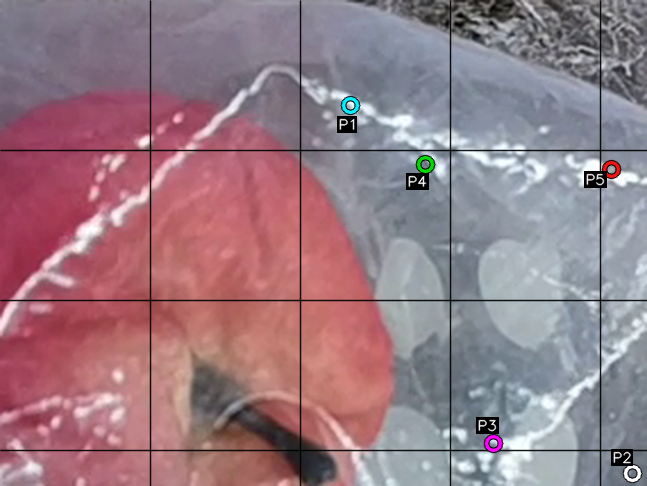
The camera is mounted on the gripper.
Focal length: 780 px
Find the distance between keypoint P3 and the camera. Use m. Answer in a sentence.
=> The camera sees keypoint P3 at a depth of 0.185 metres.
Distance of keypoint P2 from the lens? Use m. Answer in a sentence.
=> The distance between the camera and keypoint P2 comes out to 0.212 metres.
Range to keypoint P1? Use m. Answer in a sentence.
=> The estimated depth of keypoint P1 from the camera is 0.188 metres.
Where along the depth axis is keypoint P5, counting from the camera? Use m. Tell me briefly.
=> From the lens, keypoint P5 is about 0.249 metres away.
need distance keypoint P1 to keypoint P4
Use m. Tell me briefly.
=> From keypoint P1 to keypoint P4 it is 0.025 metres.
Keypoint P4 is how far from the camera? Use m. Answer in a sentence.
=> Seen from the camera, keypoint P4 lies at a depth of 0.197 metres.
